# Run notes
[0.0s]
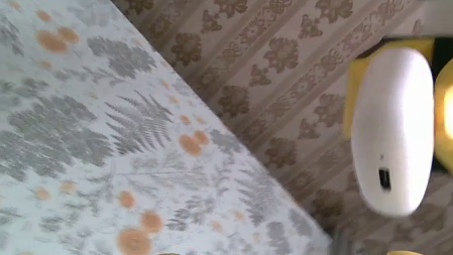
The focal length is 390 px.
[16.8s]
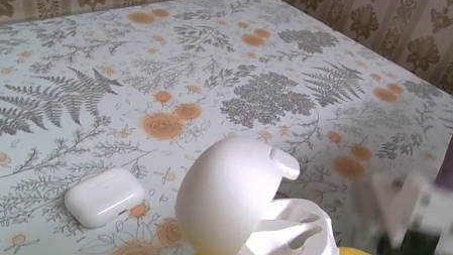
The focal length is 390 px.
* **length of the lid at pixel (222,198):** 0.024 m
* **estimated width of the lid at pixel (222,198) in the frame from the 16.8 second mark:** 0.016 m
